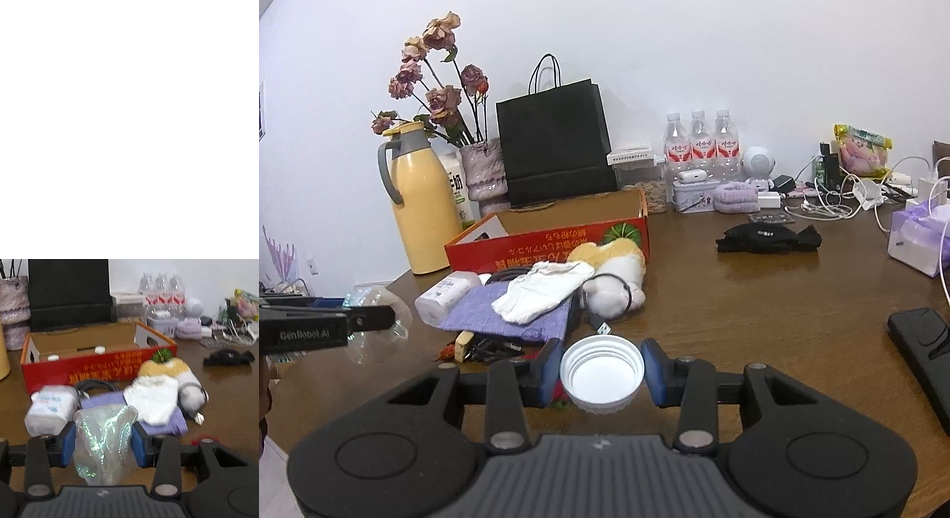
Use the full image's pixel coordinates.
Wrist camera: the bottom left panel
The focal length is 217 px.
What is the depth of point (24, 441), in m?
0.30
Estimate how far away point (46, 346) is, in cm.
60.1
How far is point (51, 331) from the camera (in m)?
0.66
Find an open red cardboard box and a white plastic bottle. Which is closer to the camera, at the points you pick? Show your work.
Open red cardboard box: at (97, 360), depth ≈ 42.0 cm
White plastic bottle: at (52, 407), depth ≈ 30.7 cm
Compare the depths: 30.7 < 42.0
Closer: white plastic bottle
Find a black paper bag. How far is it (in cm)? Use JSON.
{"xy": [70, 285], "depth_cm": 61.7}
